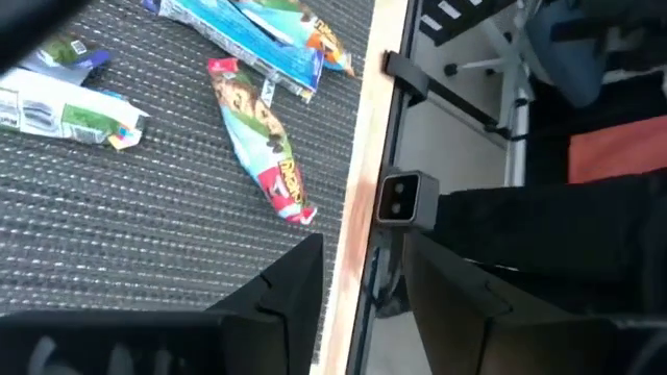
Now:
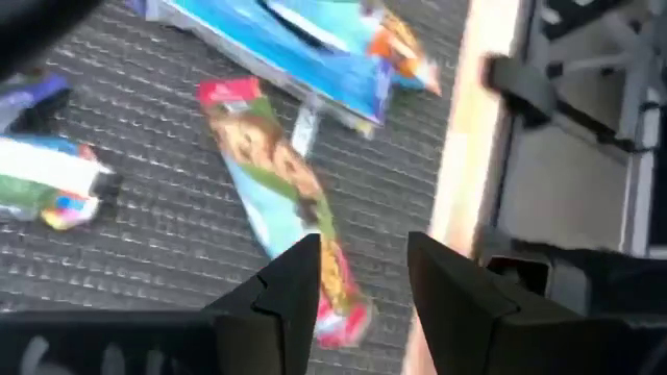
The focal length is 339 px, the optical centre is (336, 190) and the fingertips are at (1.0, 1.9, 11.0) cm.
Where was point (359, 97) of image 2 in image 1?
[303, 74]
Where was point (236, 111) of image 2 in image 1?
[229, 78]
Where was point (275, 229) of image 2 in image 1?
[253, 156]
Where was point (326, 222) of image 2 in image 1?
[287, 150]
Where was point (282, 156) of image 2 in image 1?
[260, 107]
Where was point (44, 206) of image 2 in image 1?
[113, 132]
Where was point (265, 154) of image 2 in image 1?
[249, 106]
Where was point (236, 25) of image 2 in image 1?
[222, 22]
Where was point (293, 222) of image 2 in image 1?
[266, 150]
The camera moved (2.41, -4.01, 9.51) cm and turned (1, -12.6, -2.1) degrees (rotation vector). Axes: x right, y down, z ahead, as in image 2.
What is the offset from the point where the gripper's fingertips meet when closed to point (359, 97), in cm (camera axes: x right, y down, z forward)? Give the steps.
In image 1: (303, 74)
Lens distortion: small
Corrected for the turn = (303, 74) rotated by (-1, 12.6, 2.1) degrees = (382, 80)
Shift in x = 382 − 359 = 23 px
Pixels from centre = 382 − 336 = 46 px
Depth = (focal length × move right − pixels from centre × move ahead) / shift = (339 × 2.41 − 46 × 9.51) / 23 = (816.99 − 437.46) / 23 = 379.53 / 23 = 16.5 cm
Right of the camera = (x − centre x) × depth / focal length = (359 − 336) × 16.5 / 339 = 1.1 cm
Down from the camera = (y − centre y) × depth / focal length = (97 − 190) × 16.5 / 339 = -4.5 cm
Offset = (right, down, depth) − fingertips = (1.1, -4.5, 16.5) − (1.0, 1.9, 11.0) = (0.1, -6.4, 5.5) cm
Between the fingers? no
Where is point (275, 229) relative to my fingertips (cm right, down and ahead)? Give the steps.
In image 1: (253, 156)
Lens distortion: small
Corrected for the turn = (253, 156) rotated by (-1, 12.6, 2.1) degrees = (330, 161)
Shift in y = 161 − 229 = -68 px
Pixels from centre = 161 − 190 = -29 px
Depth = (focal length × move down − pixels from centre × move ahead) / shift = (339 × (-4.01) − (-29) × 9.51) / (-68) = (-1359.39 − (-275.79)) / (-68) = -1083.6 / (-68) = 15.9 cm
Right of the camera = (x − centre x) × depth / focal length = (275 − 336) × 15.9 / 339 = -2.9 cm
Down from the camera = (y − centre y) × depth / focal length = (229 − 190) × 15.9 / 339 = 1.8 cm
Offset = (right, down, depth) − fingertips = (-2.9, 1.8, 15.9) − (1.0, 1.9, 11.0) = (-3.9, -0.1, 4.9) cm
Between the fingers? no
